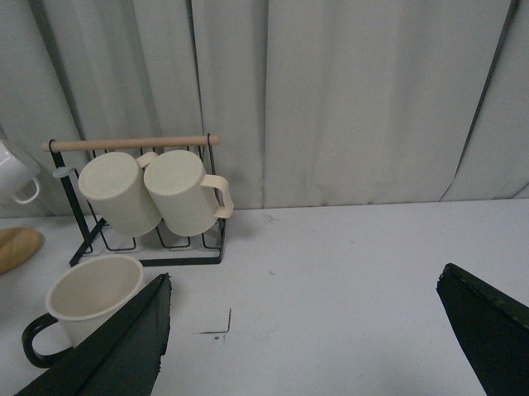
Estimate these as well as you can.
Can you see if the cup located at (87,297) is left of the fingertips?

Yep

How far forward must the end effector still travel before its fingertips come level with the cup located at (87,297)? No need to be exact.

0.19 m

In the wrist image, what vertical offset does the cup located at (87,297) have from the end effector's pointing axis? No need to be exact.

0.21 m down

